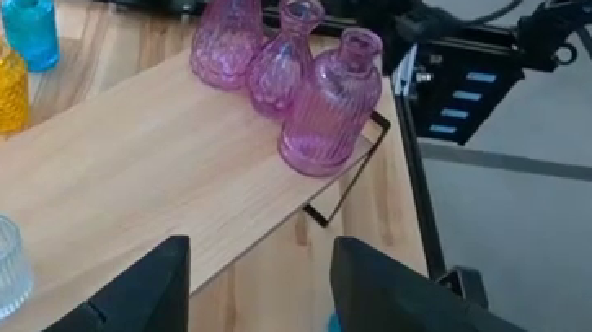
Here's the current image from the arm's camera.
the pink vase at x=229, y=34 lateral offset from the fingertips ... 0.4cm left
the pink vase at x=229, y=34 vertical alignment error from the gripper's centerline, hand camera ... 0.6cm up
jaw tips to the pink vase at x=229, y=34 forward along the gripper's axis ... 38.9cm
